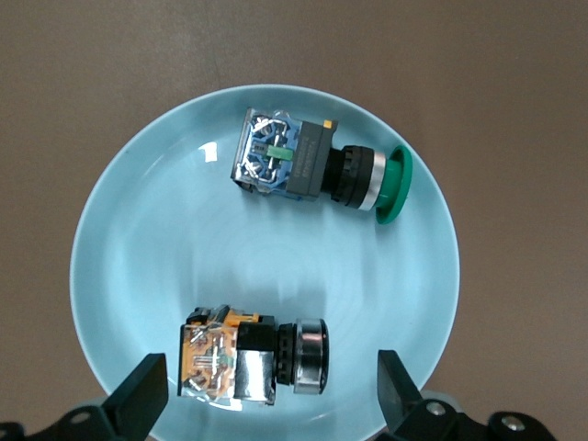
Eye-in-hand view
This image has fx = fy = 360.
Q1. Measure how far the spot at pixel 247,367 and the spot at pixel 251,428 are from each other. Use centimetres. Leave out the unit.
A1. 5.2

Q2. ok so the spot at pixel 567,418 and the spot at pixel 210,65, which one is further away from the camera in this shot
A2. spot at pixel 567,418

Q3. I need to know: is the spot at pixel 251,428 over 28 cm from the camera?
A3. no

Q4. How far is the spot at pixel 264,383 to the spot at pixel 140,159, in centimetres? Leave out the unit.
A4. 11.7

